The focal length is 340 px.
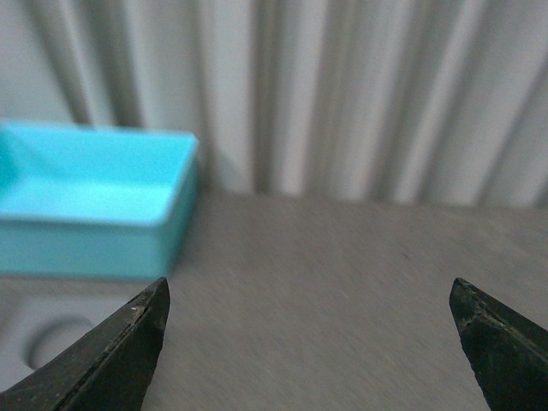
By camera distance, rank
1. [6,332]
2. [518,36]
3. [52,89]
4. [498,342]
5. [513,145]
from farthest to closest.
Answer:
[513,145], [52,89], [518,36], [6,332], [498,342]

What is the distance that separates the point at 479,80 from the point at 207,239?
49.2 cm

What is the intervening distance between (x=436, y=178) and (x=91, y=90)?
61.0cm

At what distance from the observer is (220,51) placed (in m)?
0.504

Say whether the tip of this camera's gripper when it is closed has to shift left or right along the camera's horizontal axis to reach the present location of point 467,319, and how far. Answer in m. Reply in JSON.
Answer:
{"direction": "right", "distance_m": 0.044}

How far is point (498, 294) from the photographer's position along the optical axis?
1.518ft

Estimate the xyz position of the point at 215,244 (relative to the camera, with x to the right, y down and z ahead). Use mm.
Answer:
(-89, 52, 514)

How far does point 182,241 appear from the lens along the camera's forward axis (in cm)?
51.3

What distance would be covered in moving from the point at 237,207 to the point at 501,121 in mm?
462

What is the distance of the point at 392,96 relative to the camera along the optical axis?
54.4 cm

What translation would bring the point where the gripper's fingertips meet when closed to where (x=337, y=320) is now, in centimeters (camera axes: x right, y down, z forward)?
(6.8, 11.1, 30.9)

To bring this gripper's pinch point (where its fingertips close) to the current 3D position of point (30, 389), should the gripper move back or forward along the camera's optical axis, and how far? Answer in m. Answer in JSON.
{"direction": "back", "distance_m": 0.040}

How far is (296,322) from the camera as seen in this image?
40.3 centimetres

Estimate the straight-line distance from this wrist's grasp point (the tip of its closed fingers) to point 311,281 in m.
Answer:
0.372

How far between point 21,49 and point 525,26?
72.9 cm

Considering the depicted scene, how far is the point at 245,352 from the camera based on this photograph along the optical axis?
14.47 inches

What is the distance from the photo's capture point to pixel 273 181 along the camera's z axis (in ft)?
2.100

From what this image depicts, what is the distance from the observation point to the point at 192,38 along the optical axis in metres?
0.504

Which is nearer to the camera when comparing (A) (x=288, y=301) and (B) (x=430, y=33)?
(A) (x=288, y=301)

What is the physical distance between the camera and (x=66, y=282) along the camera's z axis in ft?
1.397

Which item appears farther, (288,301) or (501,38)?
(501,38)

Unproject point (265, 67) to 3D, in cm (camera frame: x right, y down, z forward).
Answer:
(-1.5, -22.7, 54.0)

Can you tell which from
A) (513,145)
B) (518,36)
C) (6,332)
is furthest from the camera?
(513,145)

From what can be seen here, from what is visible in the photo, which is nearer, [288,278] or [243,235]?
[288,278]

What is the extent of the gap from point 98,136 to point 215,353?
1.298 ft

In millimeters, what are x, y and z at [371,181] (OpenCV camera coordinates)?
(177, -52, 623)

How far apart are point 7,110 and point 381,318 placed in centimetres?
65.1
